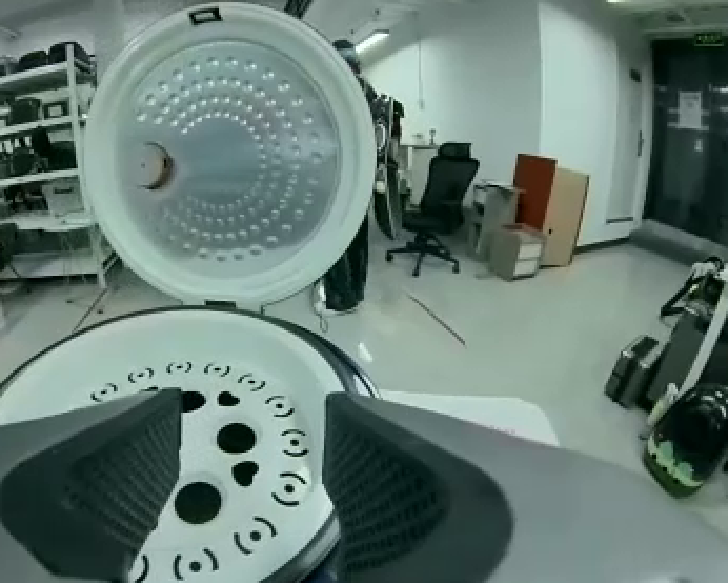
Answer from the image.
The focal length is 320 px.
which nearer the surface at <26, 5> vs the surface at <221, 215>: the surface at <221, 215>
which nearer the surface at <329, 13> vs the surface at <400, 316>: the surface at <400, 316>
which nearer the surface at <487, 259> vs the surface at <518, 316>: the surface at <518, 316>
the surface at <26, 5> ↔ the surface at <329, 13> distance: 3.60 m
depth reading for the surface at <139, 299>: 1.98 m
spatial distance the surface at <221, 215> to the surface at <487, 259>: 3.11 m
